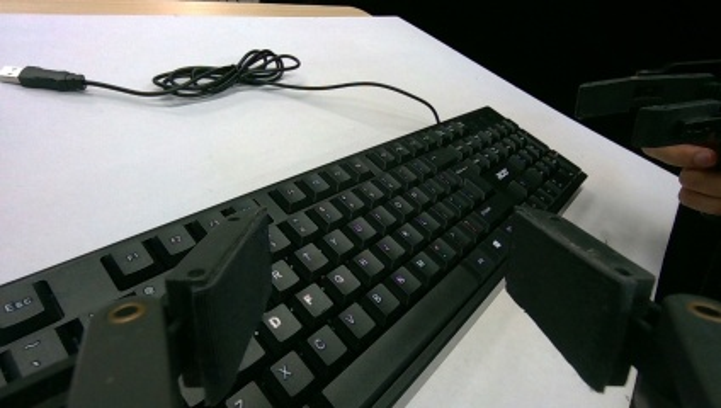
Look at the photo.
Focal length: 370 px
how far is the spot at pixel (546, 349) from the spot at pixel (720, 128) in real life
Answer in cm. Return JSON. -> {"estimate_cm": 16.0}
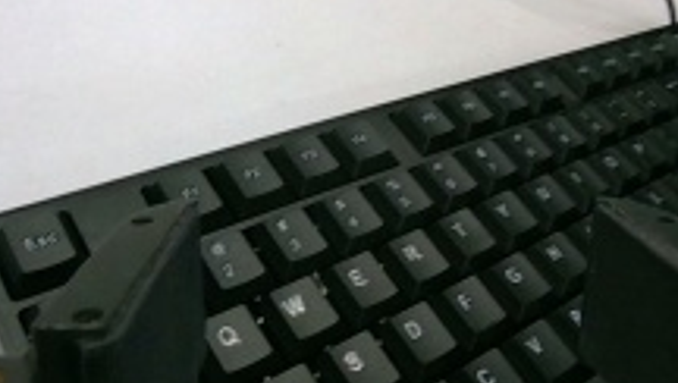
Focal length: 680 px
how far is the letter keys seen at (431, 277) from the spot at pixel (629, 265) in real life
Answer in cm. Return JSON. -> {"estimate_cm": 9.3}
